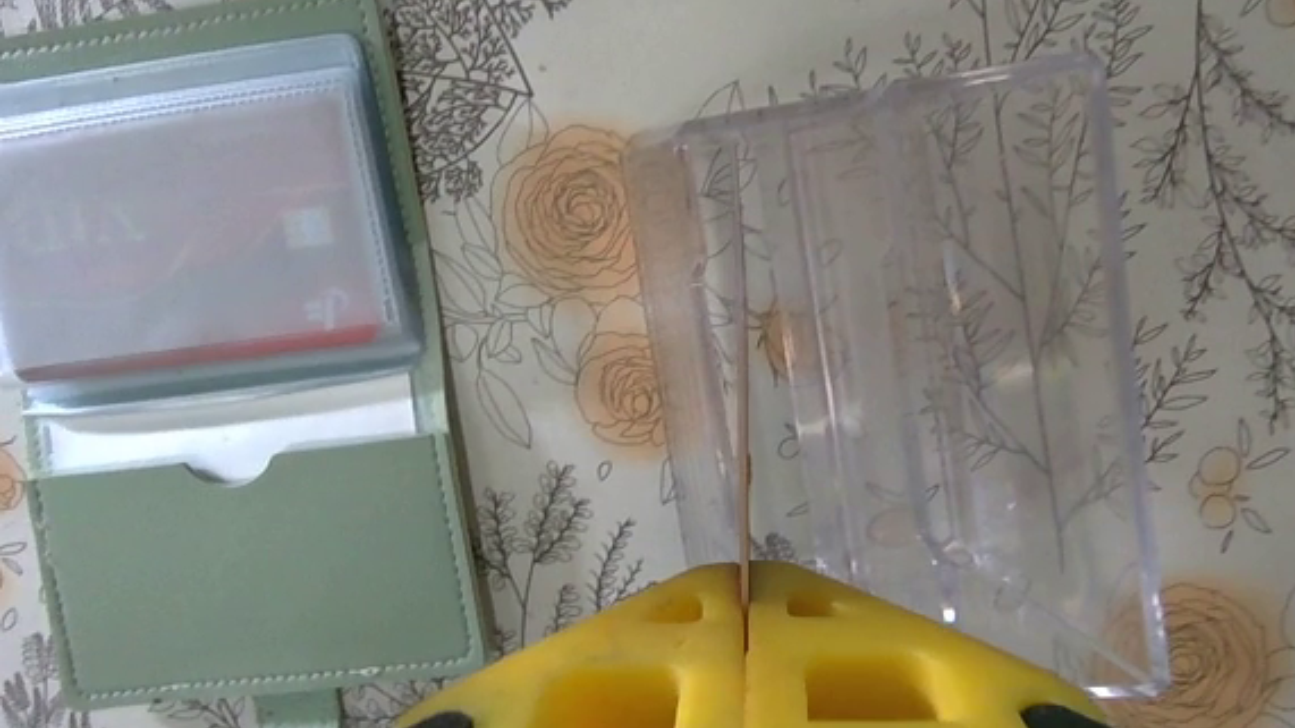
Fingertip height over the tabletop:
4.3 inches
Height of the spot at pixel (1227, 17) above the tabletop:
0.0 inches
